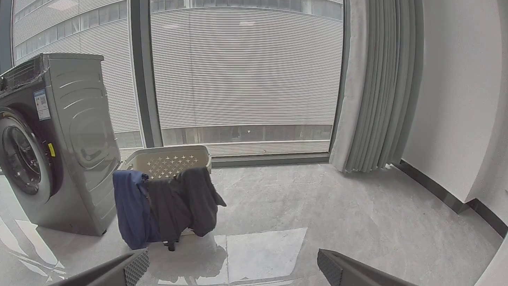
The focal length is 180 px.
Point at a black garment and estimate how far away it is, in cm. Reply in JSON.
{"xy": [201, 196], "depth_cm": 64.9}
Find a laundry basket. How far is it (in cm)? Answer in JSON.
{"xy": [161, 162], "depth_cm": 88.0}
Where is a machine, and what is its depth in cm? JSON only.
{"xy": [70, 155], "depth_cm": 58.3}
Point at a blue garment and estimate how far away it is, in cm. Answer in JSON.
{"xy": [138, 226], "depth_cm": 65.4}
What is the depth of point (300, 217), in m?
0.888
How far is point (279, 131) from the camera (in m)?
1.412
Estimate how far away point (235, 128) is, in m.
1.377
